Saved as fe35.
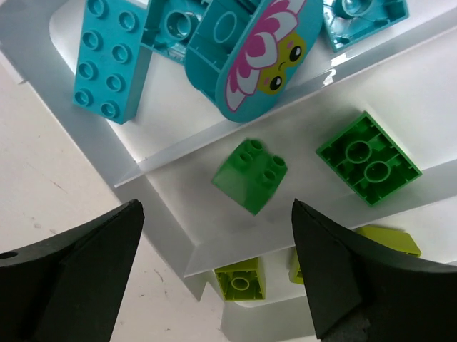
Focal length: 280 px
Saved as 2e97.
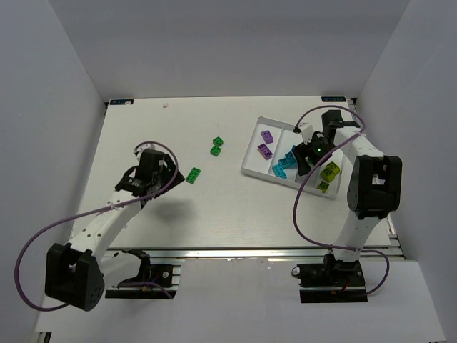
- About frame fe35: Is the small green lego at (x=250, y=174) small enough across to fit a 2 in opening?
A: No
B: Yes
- B: Yes
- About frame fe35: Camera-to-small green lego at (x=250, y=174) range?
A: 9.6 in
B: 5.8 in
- B: 5.8 in
